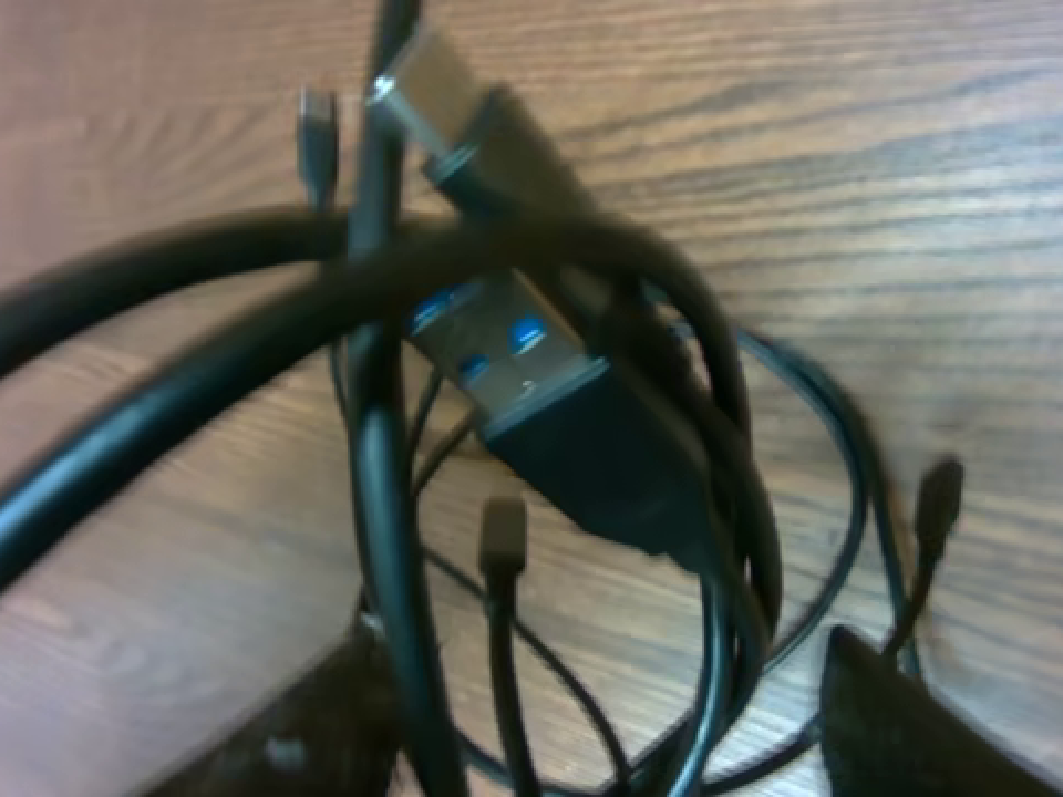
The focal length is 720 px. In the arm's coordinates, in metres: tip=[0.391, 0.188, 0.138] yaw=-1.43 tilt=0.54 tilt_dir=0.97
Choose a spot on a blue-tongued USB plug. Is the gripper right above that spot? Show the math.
Blue-tongued USB plug: pixel (523, 366)
Where the gripper would land: (813, 475)
Error right in the picture ~ -0.005 m
Error up in the picture ~ 0.039 m
Picture right, in the arm's axes = (cos(yaw), sin(yaw)) = (cos(-1.43), sin(-1.43)) = (0.140, -0.990)
Picture up, in the arm's axes = (-sin(yaw), cos(yaw)) = (0.990, 0.140)
Move = error right * picture right + error up * picture up = -0.005 * (0.140, -0.990) + 0.039 * (0.990, 0.140) = (0.038, 0.010) m
New position = tip + move = (0.391, 0.188) + (0.038, 0.010) = (0.429, 0.198) m
Distance to move = sqrt(0.038**2 + 0.010**2) = 0.039 m
Lined up (within 0.02 m)? 0.039 >= 0.02, so no
